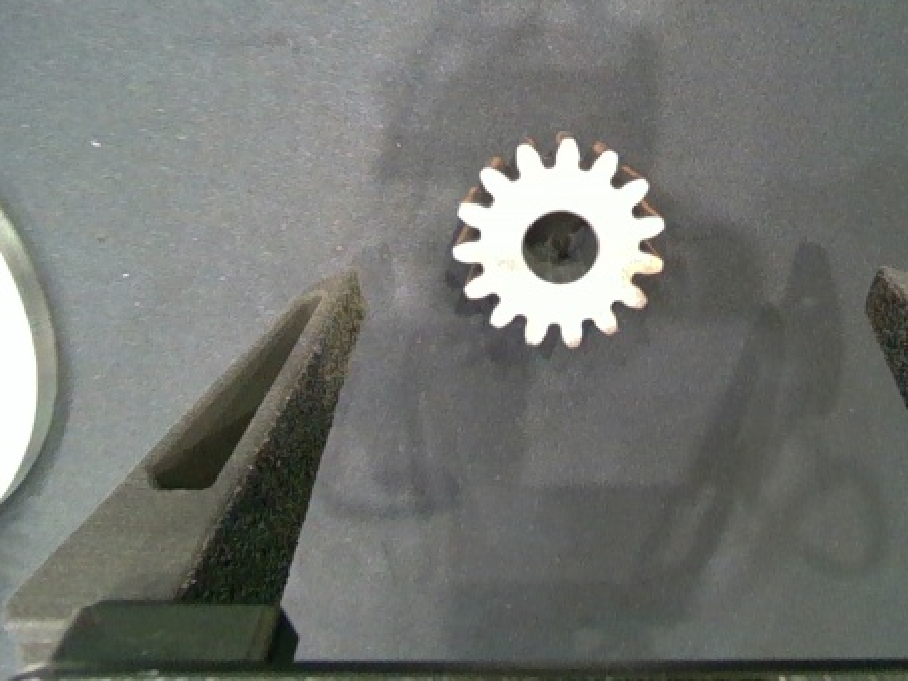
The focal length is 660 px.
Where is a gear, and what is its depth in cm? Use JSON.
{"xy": [560, 188], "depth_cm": 12.8}
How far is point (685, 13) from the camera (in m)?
0.14
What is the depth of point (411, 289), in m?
0.16
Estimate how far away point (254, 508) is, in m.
0.08
